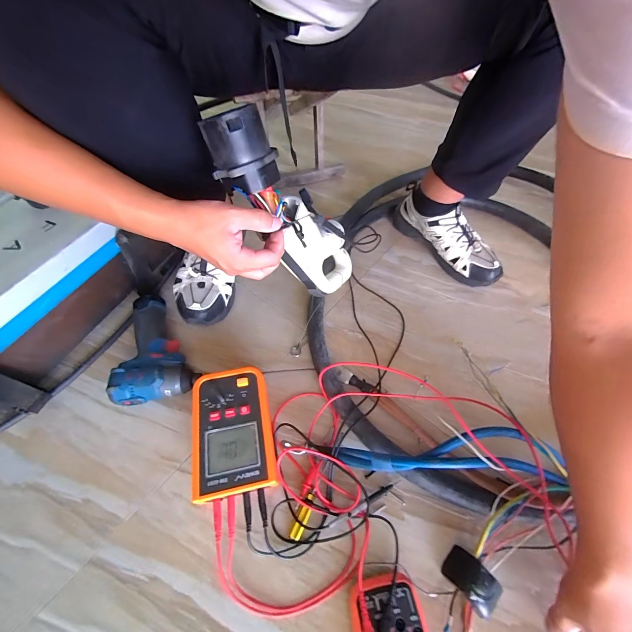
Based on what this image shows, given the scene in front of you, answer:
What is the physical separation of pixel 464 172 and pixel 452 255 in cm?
17.3

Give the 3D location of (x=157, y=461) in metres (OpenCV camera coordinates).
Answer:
(-0.228, 0.210, 0.416)

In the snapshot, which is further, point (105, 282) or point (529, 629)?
point (105, 282)

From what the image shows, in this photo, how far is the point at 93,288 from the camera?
1.565ft

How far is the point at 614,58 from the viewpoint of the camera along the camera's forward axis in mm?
142

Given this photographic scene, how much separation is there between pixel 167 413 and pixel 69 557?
7.35 inches

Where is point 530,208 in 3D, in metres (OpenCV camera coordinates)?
(0.608, -0.303, 0.817)

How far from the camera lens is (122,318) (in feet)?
1.786

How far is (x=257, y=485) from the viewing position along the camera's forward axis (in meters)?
0.348

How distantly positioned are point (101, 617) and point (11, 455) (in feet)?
0.830

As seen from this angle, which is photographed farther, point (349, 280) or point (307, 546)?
point (349, 280)

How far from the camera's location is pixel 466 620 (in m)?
0.333

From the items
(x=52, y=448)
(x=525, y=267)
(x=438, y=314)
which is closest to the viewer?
(x=52, y=448)

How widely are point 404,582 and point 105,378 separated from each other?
1.701ft

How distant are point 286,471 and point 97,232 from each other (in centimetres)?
45.8

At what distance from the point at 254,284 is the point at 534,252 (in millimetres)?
666

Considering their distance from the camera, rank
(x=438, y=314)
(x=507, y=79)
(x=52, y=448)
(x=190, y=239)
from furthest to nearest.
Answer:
(x=438, y=314), (x=52, y=448), (x=507, y=79), (x=190, y=239)

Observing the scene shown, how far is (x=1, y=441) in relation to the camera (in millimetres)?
419

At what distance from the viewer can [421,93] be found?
1.010 m

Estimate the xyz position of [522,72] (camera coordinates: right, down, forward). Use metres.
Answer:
(0.236, -0.278, 0.330)

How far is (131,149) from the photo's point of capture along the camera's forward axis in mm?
290

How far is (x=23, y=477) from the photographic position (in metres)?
0.395

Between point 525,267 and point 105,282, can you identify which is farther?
point 525,267
